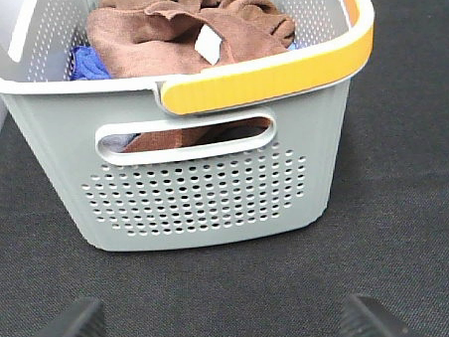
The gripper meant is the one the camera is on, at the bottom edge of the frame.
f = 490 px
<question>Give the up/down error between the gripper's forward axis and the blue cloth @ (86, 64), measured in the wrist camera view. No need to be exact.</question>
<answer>Up by 26 millimetres</answer>
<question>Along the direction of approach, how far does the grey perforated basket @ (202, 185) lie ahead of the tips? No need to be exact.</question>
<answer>249 millimetres</answer>
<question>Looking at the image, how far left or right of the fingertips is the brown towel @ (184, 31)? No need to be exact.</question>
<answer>Left by 32 millimetres</answer>
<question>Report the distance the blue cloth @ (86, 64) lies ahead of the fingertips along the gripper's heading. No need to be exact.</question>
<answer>423 millimetres</answer>
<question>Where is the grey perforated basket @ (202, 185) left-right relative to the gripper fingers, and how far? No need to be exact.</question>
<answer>Left by 10 millimetres</answer>
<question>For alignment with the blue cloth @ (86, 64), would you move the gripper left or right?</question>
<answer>Left</answer>
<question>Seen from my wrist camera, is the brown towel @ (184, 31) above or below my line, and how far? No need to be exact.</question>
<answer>Up by 58 millimetres</answer>
